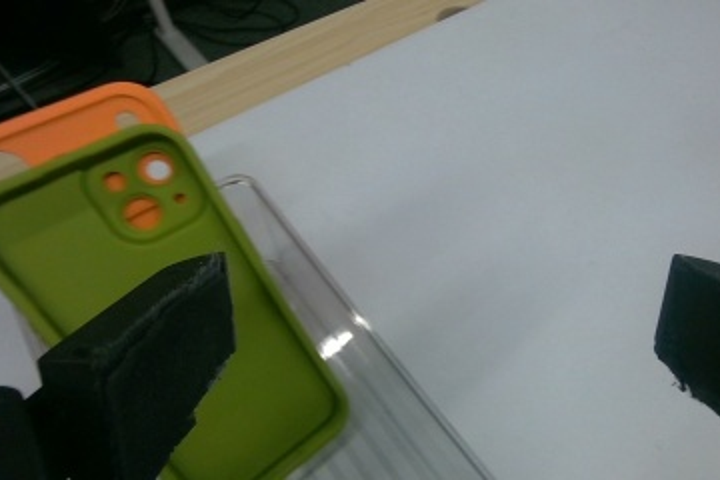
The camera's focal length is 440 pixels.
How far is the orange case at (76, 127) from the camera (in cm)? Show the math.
True size ≈ 1.7 cm
Edges: (69, 98), (81, 144)
Size in the image = √((81 − 69)² + (144 − 98)²) = 48 px
Distance from the camera = focal length × true size / size in the image = 440 × 1.7 / 48 = 15.6 cm
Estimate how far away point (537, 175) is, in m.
0.301
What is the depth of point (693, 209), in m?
0.292
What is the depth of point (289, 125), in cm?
31.6
